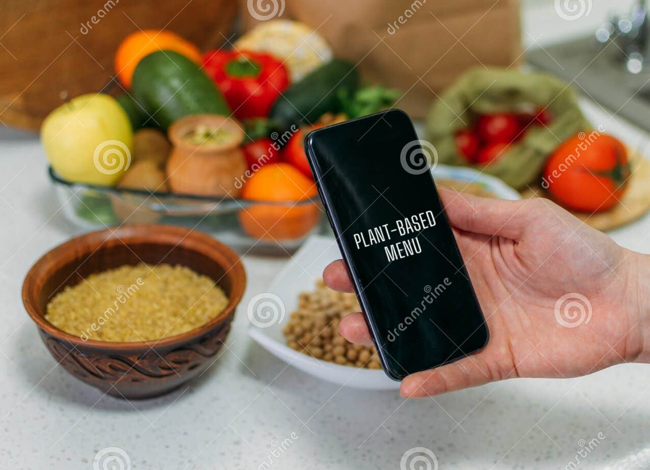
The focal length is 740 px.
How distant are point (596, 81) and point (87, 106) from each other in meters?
0.82

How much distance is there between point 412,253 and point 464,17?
555mm

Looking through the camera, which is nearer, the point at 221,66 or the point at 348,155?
the point at 348,155

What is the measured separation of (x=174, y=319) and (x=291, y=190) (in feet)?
0.73

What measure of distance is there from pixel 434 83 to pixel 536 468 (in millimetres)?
647

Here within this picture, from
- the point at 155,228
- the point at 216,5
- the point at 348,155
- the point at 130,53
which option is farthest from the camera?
the point at 216,5

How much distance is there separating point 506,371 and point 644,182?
46 centimetres

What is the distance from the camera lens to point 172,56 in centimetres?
96

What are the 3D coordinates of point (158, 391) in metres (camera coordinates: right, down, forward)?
(-0.15, 0.14, 0.69)

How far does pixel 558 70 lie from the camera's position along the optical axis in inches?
50.6

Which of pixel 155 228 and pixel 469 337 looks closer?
pixel 469 337

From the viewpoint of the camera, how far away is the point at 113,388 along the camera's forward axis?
2.19 feet

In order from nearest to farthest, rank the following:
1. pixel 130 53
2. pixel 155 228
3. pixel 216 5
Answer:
pixel 155 228 < pixel 130 53 < pixel 216 5

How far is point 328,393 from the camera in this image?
2.37 feet

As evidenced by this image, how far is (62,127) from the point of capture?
0.88 metres

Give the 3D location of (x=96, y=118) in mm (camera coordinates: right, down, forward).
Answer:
(-269, -137, 884)

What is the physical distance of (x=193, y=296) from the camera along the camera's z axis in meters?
0.74

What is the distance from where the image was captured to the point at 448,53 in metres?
1.09

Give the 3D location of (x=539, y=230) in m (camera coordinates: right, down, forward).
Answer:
(0.19, 0.00, 0.67)

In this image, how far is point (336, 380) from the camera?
67 centimetres

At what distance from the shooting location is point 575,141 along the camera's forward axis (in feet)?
3.07

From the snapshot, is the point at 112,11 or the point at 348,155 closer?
the point at 348,155

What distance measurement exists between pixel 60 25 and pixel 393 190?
684 millimetres
